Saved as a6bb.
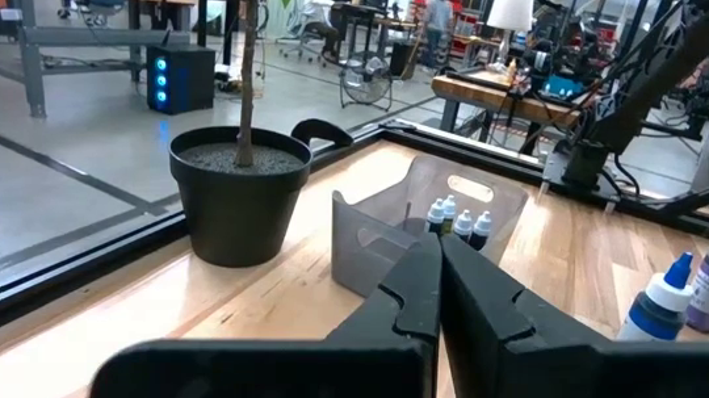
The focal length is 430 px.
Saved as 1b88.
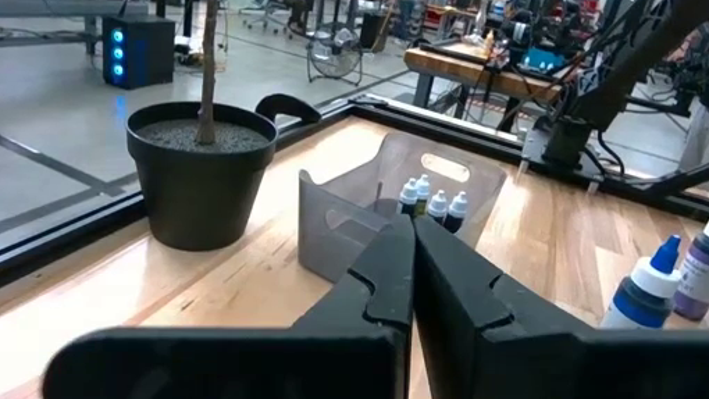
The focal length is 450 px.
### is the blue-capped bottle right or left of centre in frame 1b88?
right

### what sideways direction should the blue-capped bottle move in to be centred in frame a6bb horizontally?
left

